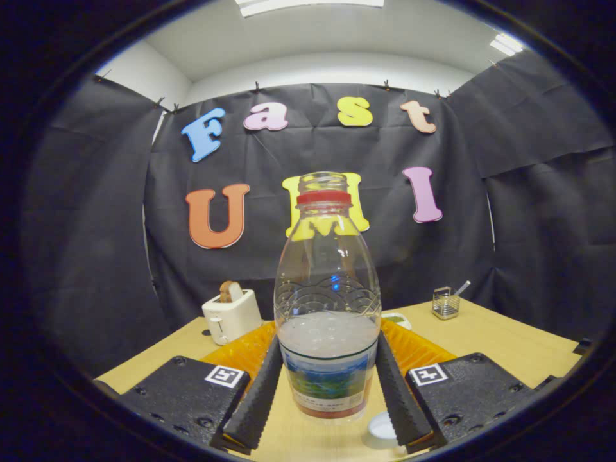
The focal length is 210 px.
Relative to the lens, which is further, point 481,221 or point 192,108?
point 192,108

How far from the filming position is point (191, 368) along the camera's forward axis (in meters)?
0.063

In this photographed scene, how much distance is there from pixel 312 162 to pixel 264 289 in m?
0.646

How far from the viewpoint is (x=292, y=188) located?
87.3 cm

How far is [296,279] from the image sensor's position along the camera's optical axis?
97 millimetres

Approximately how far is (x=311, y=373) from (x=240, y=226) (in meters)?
0.826

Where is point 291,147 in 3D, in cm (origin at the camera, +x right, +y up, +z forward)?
(-8.1, 44.0, 89.4)

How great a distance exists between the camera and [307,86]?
3.050 ft

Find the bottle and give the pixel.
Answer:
[327,301]

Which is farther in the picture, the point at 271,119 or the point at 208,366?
the point at 271,119

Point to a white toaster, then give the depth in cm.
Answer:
(231, 314), 52.3 cm

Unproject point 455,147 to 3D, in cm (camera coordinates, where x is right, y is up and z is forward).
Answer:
(78.8, 54.0, 85.6)

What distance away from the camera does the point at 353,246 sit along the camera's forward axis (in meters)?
0.101

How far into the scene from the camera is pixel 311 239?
10.1 centimetres

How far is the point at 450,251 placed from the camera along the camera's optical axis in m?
0.807

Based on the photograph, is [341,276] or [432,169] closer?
[341,276]

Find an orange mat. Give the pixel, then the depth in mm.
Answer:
[417,350], 82 mm

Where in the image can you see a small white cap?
(382, 427)

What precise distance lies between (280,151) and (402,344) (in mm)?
958

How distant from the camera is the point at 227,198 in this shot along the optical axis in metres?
0.871

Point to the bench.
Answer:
[526, 347]

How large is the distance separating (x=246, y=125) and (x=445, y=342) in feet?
4.183
